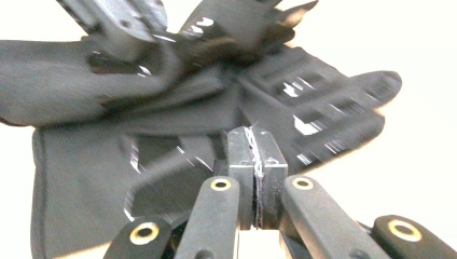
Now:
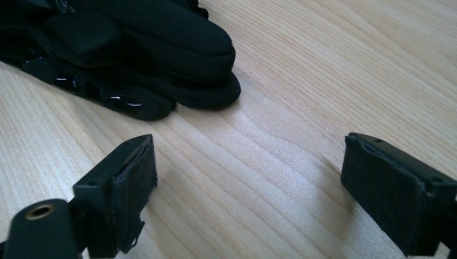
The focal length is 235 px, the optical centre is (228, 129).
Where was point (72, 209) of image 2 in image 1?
on the gripper
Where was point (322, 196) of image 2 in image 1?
out of view
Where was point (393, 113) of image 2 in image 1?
out of view
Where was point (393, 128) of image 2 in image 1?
out of view
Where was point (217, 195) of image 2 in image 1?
out of view
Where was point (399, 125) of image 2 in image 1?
out of view
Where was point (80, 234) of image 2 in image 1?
on the gripper
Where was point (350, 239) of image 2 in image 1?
out of view
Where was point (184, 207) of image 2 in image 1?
out of view
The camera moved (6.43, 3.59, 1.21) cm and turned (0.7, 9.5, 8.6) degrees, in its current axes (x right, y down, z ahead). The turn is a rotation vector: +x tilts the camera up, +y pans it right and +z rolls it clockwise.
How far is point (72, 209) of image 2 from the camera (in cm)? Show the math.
Same point in image 1: it moves with the camera, so can't triangulate
Estimated depth ≈ 5.6 cm
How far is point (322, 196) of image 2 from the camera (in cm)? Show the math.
Same point in image 1: out of view, so can't triangulate
Estimated depth ≈ 10.0 cm
